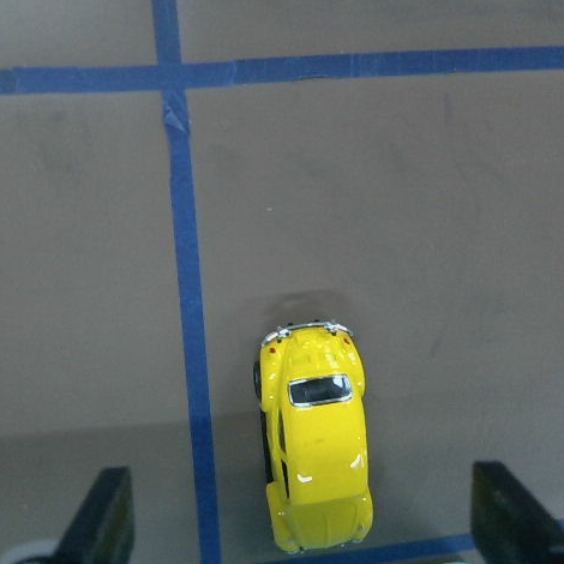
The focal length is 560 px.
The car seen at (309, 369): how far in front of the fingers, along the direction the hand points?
Approximately 3.0 in.
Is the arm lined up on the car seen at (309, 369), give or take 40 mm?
Yes.
